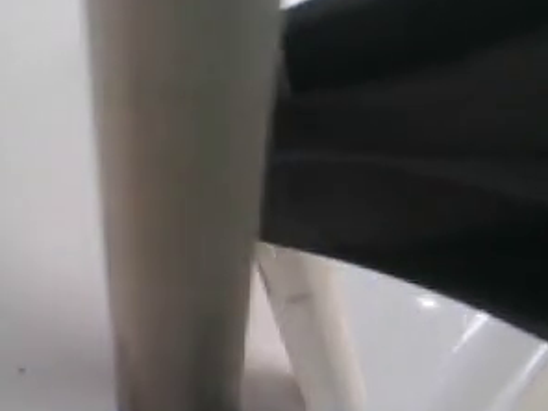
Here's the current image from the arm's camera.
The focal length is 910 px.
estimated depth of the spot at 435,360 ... 248 millimetres
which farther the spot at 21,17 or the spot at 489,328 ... The spot at 489,328
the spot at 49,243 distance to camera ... 181 millimetres
